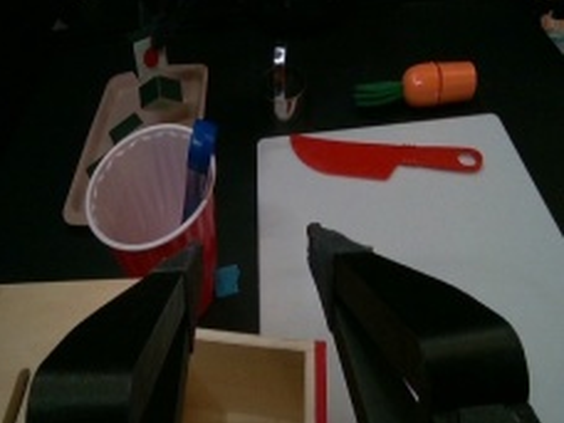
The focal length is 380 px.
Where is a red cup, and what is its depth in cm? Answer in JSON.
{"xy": [134, 201], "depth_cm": 32.3}
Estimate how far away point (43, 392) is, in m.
0.07
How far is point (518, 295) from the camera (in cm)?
30.0
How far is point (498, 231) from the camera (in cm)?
33.3
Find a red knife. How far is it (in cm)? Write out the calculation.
Location: (337, 157)
Opposite edges: (296, 153), (481, 167)
Size in pixels = sqrt((481 - 296)^2 + (167 - 153)^2) = 186 px
True size ≈ 18.2 cm
Depth = focal length * true size / size in pixels = 380 * 18.2 / 186 = 37.2 cm
